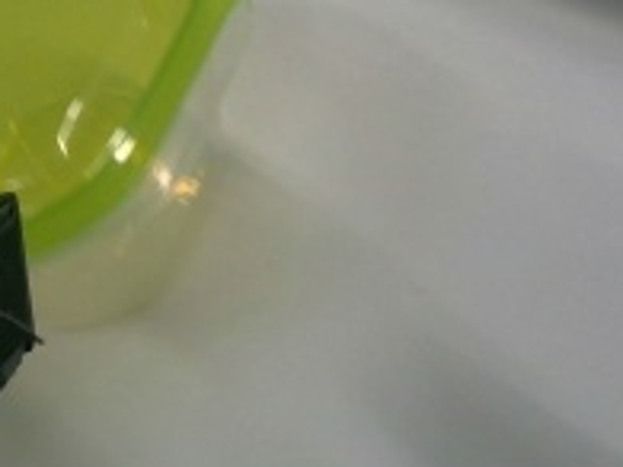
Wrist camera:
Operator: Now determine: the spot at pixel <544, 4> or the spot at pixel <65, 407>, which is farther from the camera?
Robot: the spot at pixel <544, 4>
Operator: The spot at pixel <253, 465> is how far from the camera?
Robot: 151 millimetres
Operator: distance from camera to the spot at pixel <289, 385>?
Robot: 157 millimetres
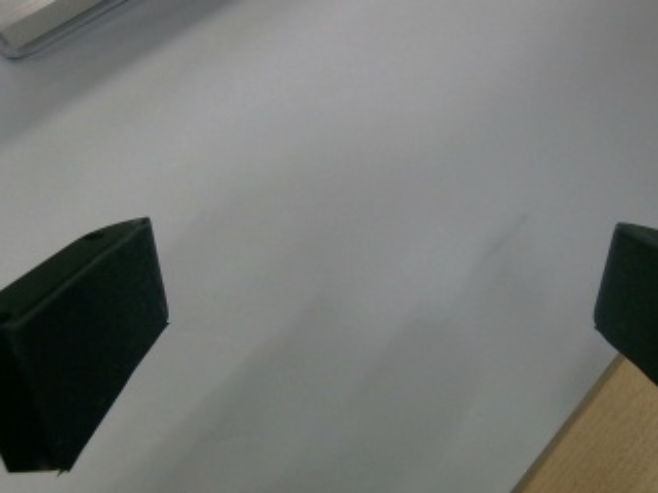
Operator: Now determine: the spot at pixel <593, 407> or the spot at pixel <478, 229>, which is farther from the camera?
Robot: the spot at pixel <478, 229>
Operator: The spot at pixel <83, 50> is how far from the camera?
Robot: 204 millimetres
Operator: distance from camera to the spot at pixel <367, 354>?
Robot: 129 millimetres
